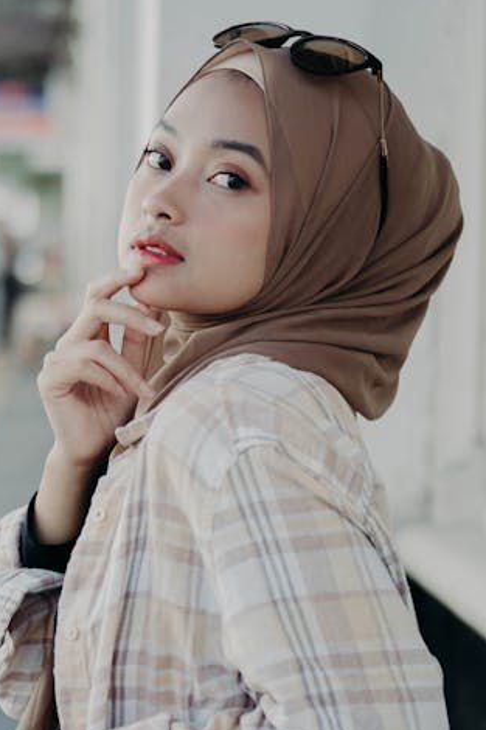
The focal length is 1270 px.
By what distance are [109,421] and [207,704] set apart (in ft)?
1.19

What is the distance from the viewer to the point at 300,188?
127 centimetres

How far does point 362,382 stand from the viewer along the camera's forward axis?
1296mm

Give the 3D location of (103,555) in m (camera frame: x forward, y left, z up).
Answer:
(1.26, 0.14, -0.19)

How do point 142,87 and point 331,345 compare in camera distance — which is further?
point 142,87

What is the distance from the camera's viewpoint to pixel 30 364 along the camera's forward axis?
18.1 meters

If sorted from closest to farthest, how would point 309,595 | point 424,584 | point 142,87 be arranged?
point 309,595
point 424,584
point 142,87

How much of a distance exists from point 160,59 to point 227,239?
5.63ft

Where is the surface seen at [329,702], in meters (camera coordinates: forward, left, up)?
(1.06, -0.07, -0.29)

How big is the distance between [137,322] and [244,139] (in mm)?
212

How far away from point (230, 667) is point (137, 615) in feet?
0.32

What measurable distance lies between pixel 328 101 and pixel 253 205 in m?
0.13

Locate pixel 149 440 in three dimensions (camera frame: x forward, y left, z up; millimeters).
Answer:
(1187, 87, -70)

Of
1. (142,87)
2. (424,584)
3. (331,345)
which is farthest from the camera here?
(142,87)

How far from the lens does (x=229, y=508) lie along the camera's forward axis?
1110 millimetres

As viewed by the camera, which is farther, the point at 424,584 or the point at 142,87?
the point at 142,87

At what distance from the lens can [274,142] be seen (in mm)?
1270

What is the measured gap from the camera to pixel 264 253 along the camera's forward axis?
4.21ft

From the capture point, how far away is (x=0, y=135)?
888 inches

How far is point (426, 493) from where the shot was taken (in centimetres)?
287

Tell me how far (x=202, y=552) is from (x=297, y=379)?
0.64 feet

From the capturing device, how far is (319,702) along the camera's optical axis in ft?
3.48

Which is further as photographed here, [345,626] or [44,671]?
[44,671]
